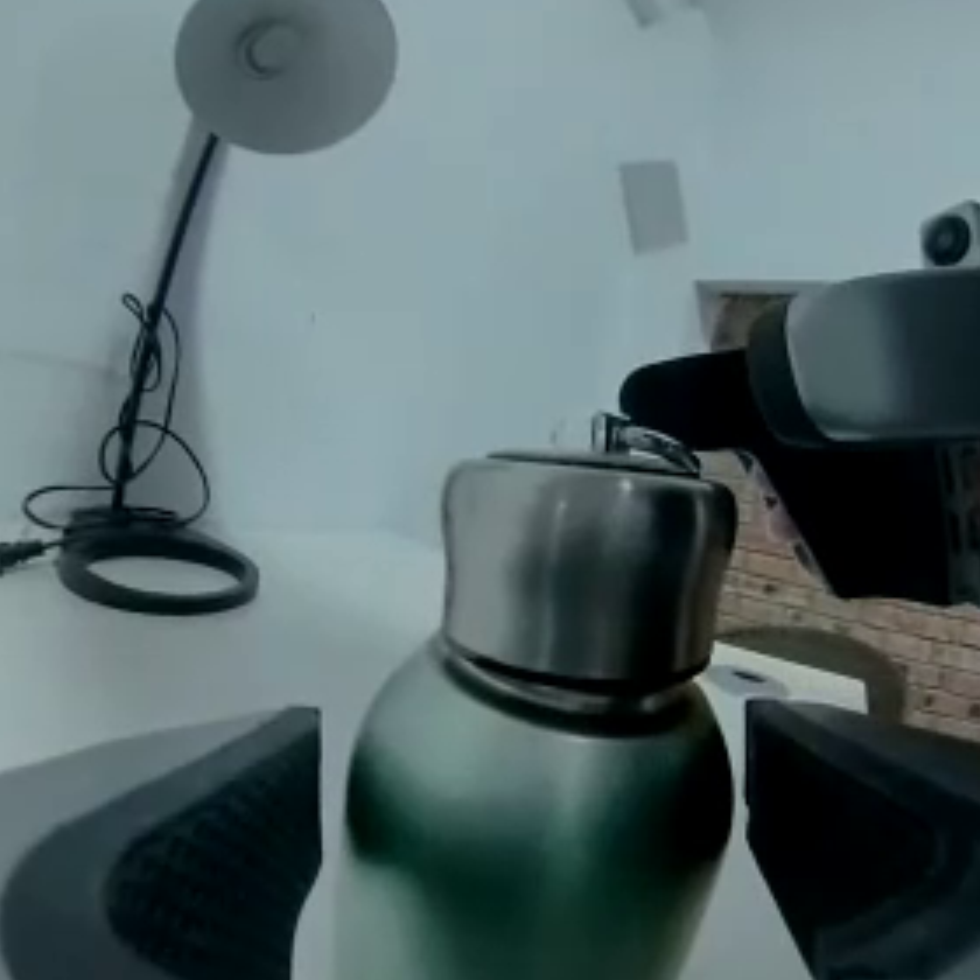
- the metal lid span across (inches): 1.9
- the bottle z distance from camera (inches): 3.1
- measured depth of the metal lid (inches): 3.2
- spatial distance the metal lid at pixel 586,561 to the bottle at pixel 537,771 (inches): 1.4
